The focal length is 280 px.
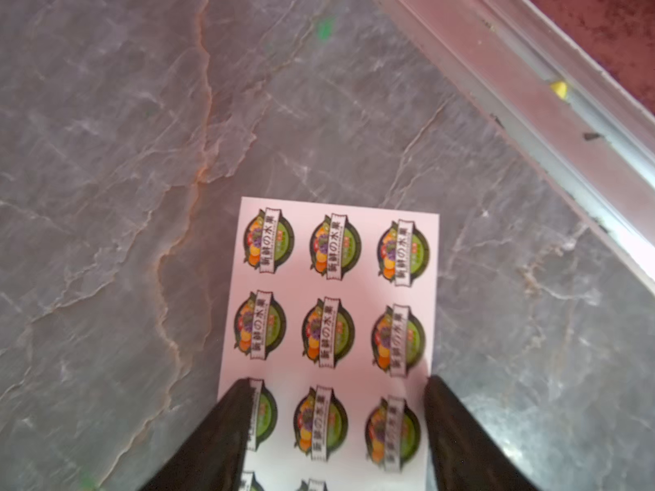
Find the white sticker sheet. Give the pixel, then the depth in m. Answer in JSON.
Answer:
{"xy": [328, 306], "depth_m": 0.103}

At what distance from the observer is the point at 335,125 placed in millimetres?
110

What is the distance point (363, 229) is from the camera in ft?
0.345

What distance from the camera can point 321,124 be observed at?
0.361 feet

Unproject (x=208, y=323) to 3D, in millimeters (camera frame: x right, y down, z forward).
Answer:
(-45, 27, 106)

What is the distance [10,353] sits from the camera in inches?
4.29

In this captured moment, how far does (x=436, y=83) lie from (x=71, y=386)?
0.178 meters

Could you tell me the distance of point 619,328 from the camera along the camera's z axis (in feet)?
0.318

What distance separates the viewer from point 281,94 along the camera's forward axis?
11.2cm

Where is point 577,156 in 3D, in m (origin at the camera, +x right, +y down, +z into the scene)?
(0.103, -0.034, 0.111)

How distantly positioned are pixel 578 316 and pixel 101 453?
18.0 cm

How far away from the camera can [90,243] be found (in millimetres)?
111

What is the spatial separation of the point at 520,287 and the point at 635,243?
5.1cm

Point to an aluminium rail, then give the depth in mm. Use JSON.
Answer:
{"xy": [583, 140], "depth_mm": 113}

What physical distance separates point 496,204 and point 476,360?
0.178ft

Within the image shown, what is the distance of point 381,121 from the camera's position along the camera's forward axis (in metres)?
0.109
